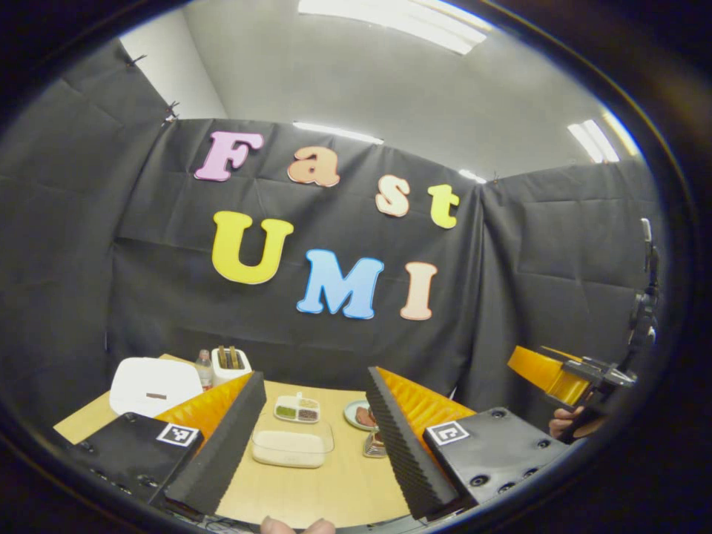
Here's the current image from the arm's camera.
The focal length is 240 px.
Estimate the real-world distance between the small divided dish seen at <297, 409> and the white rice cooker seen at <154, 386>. 53.6 cm.
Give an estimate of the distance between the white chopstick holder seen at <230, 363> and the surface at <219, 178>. 93.7 cm.
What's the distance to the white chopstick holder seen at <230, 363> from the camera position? 70.1 cm.
